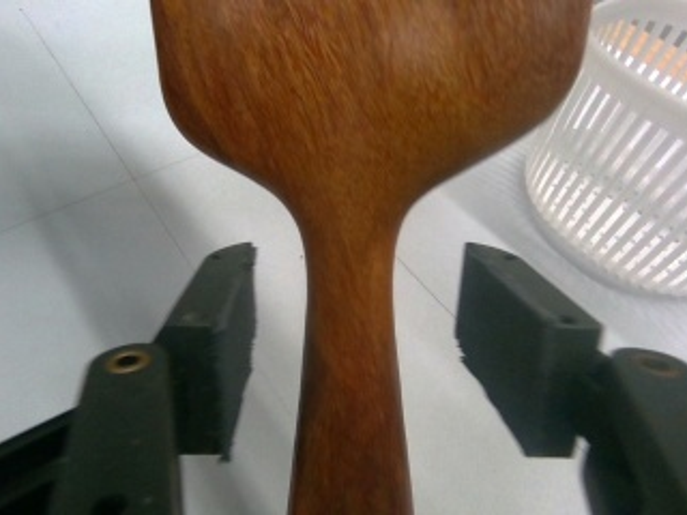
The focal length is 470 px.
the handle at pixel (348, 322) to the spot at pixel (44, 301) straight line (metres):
0.191
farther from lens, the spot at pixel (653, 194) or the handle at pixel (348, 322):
spot at pixel (653, 194)
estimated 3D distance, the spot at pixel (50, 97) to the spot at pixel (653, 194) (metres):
0.352
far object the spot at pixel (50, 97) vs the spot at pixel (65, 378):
spot at pixel (50, 97)
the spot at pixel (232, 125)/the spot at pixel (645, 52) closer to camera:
spot at pixel (232, 125)
